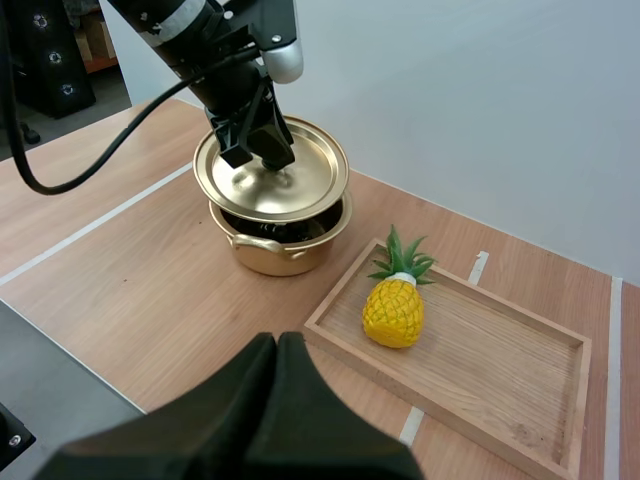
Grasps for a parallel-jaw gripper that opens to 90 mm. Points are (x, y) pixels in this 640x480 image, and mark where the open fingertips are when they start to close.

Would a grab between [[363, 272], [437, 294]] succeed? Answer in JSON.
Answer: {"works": true}

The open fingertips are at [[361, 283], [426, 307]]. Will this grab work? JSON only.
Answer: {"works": true}

